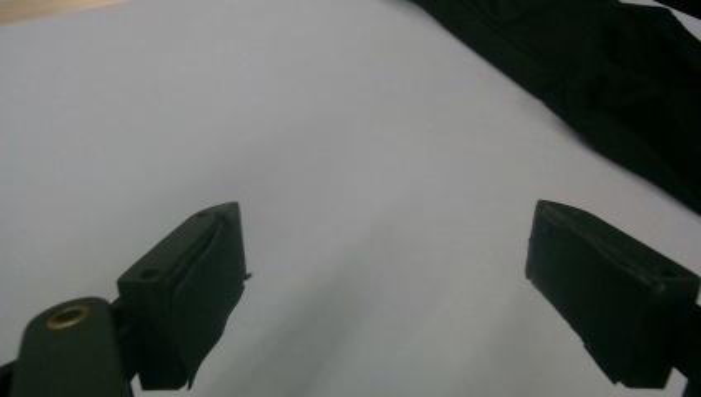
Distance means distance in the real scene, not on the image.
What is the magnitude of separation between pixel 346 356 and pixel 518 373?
7.0 cm

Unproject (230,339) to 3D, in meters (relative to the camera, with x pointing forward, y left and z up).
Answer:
(0.139, 0.047, -0.055)

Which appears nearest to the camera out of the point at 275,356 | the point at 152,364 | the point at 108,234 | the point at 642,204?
the point at 152,364

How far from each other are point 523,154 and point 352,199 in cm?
11.5

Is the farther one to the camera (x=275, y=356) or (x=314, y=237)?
(x=314, y=237)

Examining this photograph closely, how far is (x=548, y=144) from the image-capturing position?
0.229 m

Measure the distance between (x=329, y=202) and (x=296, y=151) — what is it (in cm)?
3.9

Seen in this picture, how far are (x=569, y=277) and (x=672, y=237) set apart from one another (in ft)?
0.559

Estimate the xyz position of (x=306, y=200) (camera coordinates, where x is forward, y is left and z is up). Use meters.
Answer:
(0.182, 0.022, -0.001)

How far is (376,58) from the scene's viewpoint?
0.861 ft

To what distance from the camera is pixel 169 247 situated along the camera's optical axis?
0.073 metres

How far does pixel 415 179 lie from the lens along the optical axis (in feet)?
0.652

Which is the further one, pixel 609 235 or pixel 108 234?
pixel 108 234

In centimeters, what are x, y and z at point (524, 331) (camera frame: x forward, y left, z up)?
(15.4, -7.5, -5.8)

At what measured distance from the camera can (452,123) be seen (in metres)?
0.230

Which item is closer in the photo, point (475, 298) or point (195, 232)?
point (195, 232)

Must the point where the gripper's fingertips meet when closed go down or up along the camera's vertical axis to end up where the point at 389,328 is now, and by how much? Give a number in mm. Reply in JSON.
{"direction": "down", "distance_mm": 46}

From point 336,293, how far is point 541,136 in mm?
173

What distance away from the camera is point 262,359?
136 mm

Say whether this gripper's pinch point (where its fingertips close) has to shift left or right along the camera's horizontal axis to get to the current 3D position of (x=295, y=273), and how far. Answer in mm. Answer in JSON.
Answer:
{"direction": "left", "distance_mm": 34}

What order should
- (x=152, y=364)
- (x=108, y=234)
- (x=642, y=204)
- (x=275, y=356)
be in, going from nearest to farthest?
(x=152, y=364)
(x=275, y=356)
(x=108, y=234)
(x=642, y=204)

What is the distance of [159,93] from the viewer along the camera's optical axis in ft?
0.703

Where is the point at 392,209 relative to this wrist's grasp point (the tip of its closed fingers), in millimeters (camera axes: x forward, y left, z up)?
(71, -12, 2)

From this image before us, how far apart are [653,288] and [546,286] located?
0.096 feet

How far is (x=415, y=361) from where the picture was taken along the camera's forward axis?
14.2cm

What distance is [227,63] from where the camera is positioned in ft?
0.781

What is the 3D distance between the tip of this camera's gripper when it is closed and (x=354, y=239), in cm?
6.0
